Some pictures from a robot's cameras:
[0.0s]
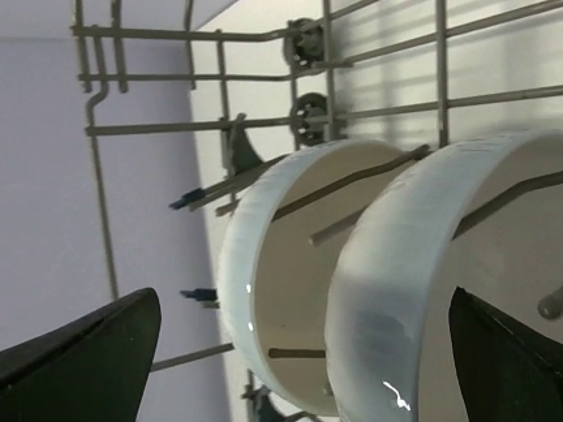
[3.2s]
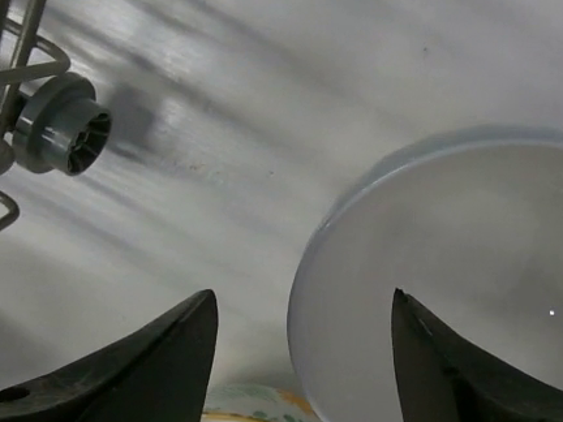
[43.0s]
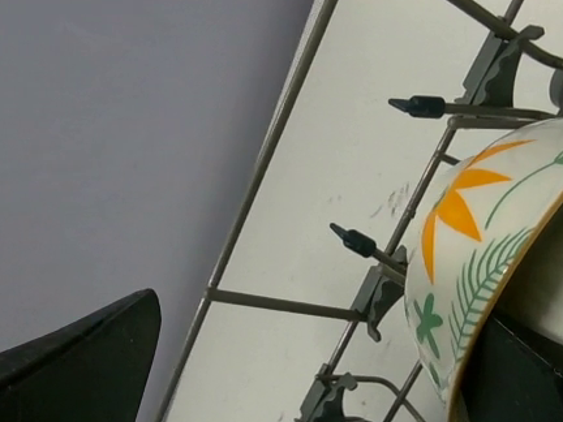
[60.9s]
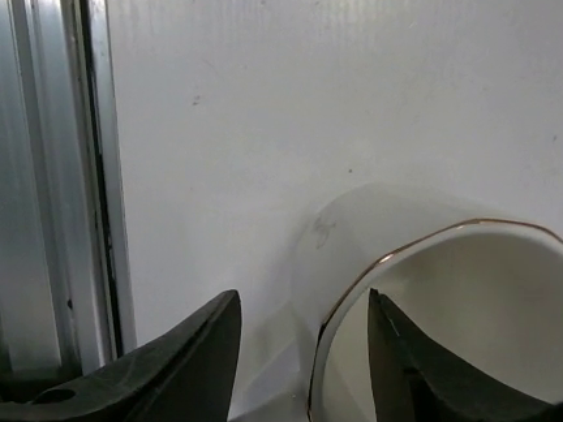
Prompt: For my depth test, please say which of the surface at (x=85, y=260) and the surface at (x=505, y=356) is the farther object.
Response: surface at (x=85, y=260)

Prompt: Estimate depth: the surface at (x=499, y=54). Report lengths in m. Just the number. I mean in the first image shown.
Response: 0.220

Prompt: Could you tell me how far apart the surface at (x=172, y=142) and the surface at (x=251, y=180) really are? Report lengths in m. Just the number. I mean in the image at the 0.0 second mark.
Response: 0.356

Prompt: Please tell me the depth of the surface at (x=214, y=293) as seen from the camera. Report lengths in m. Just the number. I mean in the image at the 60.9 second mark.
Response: 0.232

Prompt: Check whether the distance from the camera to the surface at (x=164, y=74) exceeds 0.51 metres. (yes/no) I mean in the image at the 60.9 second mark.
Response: no

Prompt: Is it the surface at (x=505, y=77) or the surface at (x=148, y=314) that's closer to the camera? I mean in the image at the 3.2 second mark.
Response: surface at (x=505, y=77)

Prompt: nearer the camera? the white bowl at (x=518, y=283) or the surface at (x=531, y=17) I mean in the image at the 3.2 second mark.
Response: surface at (x=531, y=17)

